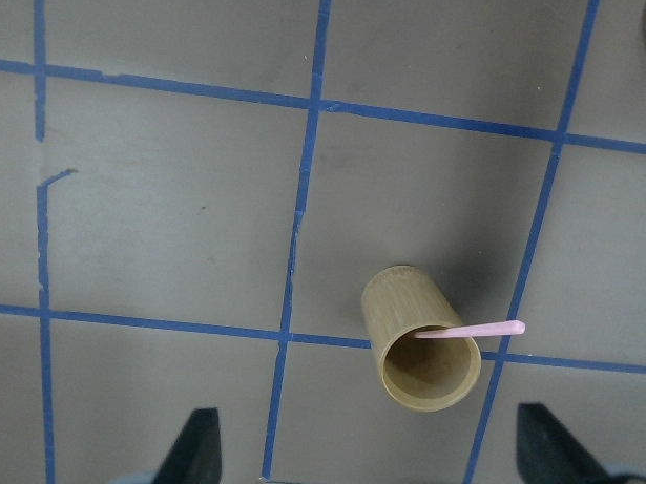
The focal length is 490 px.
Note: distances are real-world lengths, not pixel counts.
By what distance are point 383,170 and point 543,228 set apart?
175 mm

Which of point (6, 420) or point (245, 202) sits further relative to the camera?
point (6, 420)

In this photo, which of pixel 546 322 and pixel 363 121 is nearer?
pixel 363 121

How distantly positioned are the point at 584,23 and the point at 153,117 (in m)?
0.400

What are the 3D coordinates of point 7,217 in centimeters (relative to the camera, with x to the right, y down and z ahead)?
(-30.3, -2.3, 47.1)

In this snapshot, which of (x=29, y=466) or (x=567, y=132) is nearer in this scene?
(x=567, y=132)

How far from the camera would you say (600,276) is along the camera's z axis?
1.671 ft

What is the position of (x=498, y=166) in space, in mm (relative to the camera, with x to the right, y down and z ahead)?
(170, -73, 472)

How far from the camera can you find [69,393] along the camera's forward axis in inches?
20.81

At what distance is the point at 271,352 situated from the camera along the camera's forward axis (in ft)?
1.714

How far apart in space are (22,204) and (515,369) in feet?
1.752

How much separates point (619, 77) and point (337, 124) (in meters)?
0.267

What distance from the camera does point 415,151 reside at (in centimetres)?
46.5

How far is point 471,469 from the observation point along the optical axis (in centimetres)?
57.6

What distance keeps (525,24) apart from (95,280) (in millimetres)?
476

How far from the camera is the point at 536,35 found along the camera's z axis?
0.438m

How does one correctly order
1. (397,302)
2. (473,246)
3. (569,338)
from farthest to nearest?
1. (569,338)
2. (473,246)
3. (397,302)

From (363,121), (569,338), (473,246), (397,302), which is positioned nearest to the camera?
(397,302)

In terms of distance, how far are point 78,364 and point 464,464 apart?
1.473ft

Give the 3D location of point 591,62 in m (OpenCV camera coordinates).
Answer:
(0.248, -0.166, 0.446)

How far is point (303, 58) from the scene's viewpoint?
43.8 cm

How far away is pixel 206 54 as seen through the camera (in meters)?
0.434

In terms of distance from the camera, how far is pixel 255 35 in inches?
16.96
